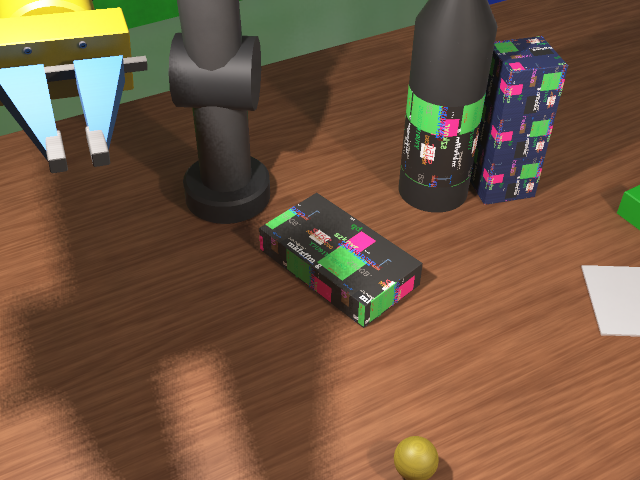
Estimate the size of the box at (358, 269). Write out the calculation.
Physical size ≈ 17.0 cm
Edges: (284, 213), (399, 300)
Apparent size = √((399 − 284)² + (300 − 213)²) = 144 px
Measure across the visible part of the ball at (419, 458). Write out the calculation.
Physical size ≈ 3.8 cm
Edges: (394, 458), (438, 458)
Apparent size = 438 − 394 = 44 px
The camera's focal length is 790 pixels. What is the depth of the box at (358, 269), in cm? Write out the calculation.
Depth = focal length × physical size / apparent size = 790 × 17.0 / 144 = 93.3 cm
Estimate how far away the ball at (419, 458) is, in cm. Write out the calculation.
Depth = focal length × physical size / apparent size = 790 × 3.8 / 44 = 68.2 cm
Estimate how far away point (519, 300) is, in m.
0.88
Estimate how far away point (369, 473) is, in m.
0.72
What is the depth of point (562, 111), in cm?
114.8
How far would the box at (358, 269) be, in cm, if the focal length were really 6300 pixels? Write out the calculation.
Depth = focal length × physical size / apparent size = 6300 × 17.0 / 144 = 743.8 cm
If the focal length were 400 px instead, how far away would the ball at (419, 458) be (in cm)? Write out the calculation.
Depth = focal length × physical size / apparent size = 400 × 3.8 / 44 = 34.5 cm
